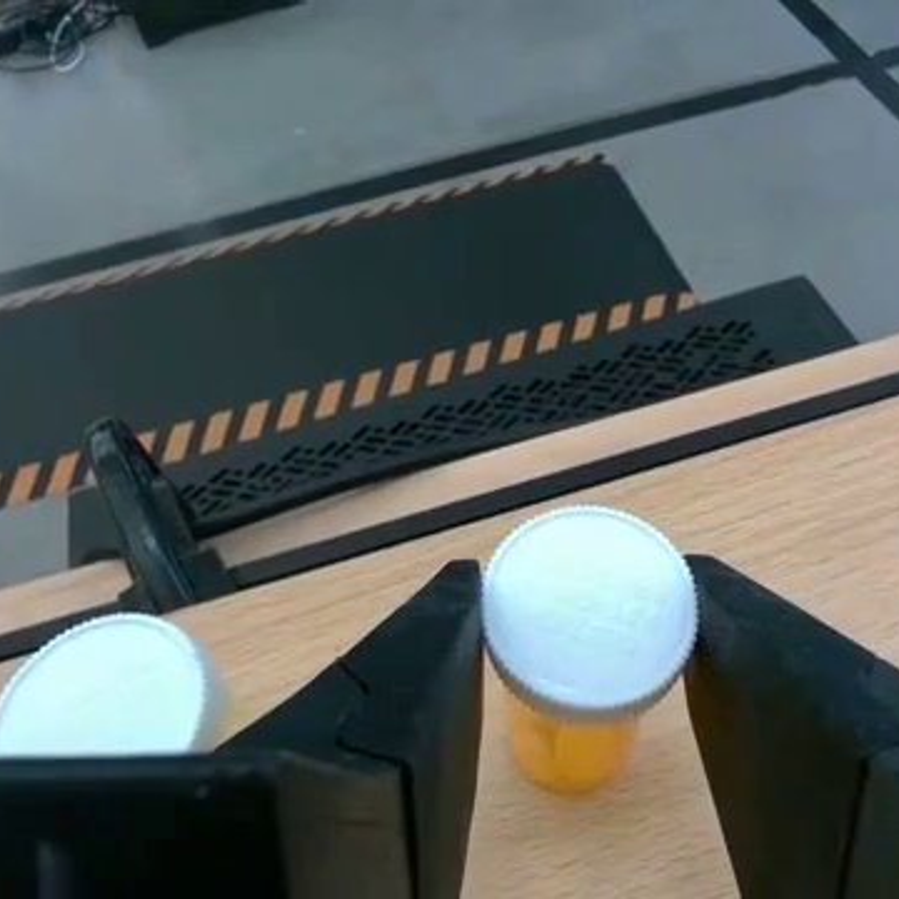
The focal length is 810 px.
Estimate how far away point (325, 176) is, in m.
1.800
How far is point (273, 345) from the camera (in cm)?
150.5
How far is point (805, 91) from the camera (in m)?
1.819
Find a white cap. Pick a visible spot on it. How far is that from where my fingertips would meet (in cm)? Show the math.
Where the fingertips would meet: pixel (577, 598), depth ≈ 11.0 cm
White cap: pixel (590, 610), depth ≈ 9.8 cm
Ahead = object depth − fingertip depth = 9.8 − 11.0 = -1.2 cm
Right of the fingertips ≈ 0.0 cm
Down from the fingertips ≈ -0.1 cm
Distance = √(ahead² + right² + down²) = √((-1.2)² + 0.0² + (-0.1)²) = 1.2 cm
